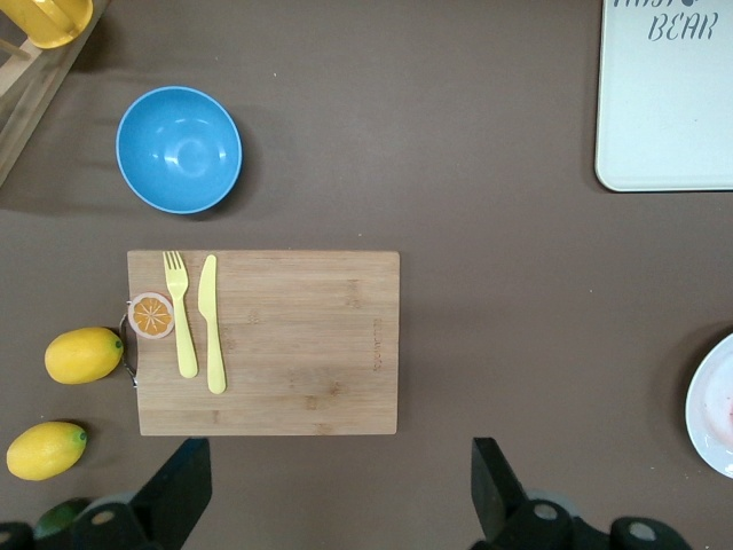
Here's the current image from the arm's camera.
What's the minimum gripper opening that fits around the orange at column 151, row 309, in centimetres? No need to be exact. Looks like 5 centimetres.
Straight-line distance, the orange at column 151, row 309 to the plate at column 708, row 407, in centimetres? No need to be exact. They're about 74 centimetres apart.
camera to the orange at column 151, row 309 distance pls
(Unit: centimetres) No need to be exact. Approximately 54 centimetres.
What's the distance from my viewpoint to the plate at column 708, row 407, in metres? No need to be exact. Roughly 0.60 metres.
